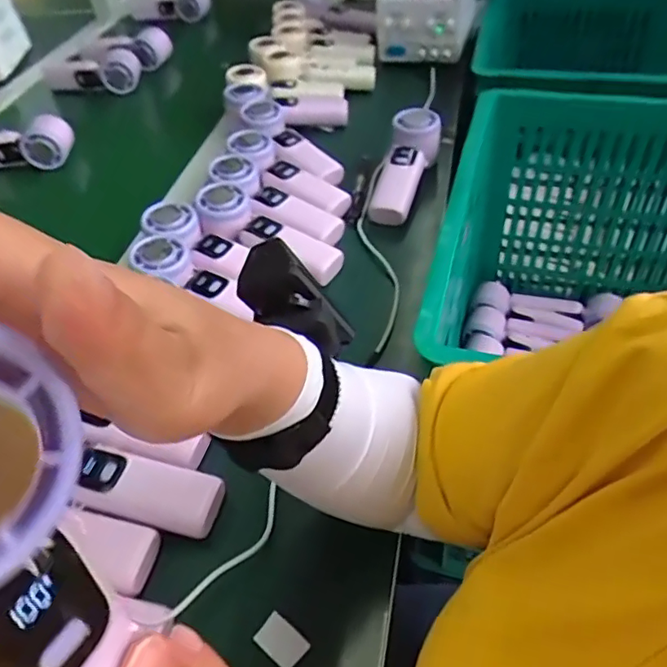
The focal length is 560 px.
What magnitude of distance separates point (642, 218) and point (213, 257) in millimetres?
583

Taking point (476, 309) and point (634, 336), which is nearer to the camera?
point (634, 336)

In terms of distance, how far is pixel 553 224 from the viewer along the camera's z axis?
80.5 centimetres

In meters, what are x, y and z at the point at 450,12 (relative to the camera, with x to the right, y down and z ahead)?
(0.170, -0.465, 0.810)

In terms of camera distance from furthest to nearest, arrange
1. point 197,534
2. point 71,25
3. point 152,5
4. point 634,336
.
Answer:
point 71,25, point 152,5, point 197,534, point 634,336

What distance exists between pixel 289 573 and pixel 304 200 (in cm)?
37.5

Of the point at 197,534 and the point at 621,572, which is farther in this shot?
the point at 197,534

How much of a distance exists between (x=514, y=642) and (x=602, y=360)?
120 millimetres

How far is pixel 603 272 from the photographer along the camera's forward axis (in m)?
0.849

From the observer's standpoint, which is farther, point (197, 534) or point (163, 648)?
point (197, 534)

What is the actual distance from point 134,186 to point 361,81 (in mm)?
612

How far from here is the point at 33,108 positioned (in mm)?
1048

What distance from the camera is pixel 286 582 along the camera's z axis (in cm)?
43.0

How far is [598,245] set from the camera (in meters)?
0.816

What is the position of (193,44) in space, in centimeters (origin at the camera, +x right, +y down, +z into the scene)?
(-31.6, -65.3, 126.3)

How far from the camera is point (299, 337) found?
252 millimetres

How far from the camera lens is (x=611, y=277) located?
2.788 feet

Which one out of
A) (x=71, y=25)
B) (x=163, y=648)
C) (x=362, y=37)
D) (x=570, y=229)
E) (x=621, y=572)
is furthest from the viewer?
(x=71, y=25)

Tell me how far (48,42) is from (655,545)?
1.671 metres

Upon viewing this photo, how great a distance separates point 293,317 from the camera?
10.30 inches

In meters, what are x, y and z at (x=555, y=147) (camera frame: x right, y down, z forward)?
(0.287, -0.241, 0.723)

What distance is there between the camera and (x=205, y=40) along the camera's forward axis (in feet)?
4.194

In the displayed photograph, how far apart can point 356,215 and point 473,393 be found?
14.87 inches
